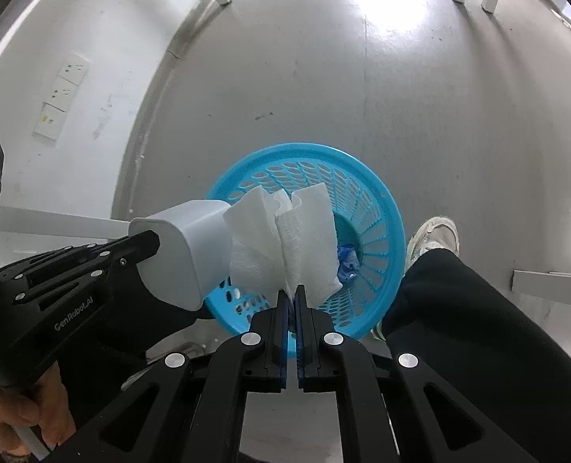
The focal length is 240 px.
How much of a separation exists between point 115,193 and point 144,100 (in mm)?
339

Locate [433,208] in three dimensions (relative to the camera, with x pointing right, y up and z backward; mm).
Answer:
(316, 51, -446)

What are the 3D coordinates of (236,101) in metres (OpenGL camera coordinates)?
(-0.138, 0.369, -0.605)

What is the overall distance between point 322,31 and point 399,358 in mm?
830

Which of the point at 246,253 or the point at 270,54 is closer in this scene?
the point at 246,253

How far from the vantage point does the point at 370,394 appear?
0.05 m

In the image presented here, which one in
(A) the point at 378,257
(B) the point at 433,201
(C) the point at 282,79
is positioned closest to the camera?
(A) the point at 378,257

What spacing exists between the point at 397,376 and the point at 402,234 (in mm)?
206

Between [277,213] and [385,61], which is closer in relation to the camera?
[277,213]

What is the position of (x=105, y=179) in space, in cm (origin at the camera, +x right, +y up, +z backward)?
(-55.4, 16.2, -58.2)

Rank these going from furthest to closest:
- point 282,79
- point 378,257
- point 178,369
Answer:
point 282,79 > point 378,257 > point 178,369

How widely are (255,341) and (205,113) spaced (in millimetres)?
717

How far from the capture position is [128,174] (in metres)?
0.66

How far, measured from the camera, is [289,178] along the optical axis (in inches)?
14.10

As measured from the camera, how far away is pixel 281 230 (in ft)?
0.40

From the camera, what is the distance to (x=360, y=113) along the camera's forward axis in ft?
1.66

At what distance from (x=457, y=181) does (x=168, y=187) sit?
0.76 m

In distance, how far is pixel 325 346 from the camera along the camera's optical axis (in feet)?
0.25

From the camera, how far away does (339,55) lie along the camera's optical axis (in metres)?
0.53

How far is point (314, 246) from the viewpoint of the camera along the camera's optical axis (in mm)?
131

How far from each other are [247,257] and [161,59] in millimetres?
951

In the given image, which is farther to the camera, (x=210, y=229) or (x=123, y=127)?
(x=123, y=127)

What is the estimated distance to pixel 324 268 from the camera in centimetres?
13.2
